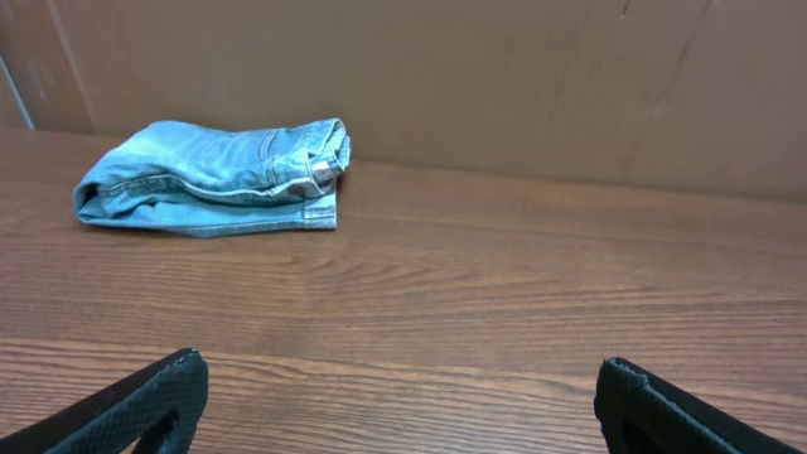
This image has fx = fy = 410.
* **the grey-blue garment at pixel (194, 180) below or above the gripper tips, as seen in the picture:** Above.
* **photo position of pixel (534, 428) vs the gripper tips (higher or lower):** Lower.
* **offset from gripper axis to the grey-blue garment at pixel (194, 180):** 213 millimeters to the left and 65 millimeters down.
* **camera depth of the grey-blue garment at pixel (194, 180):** 411 millimeters.
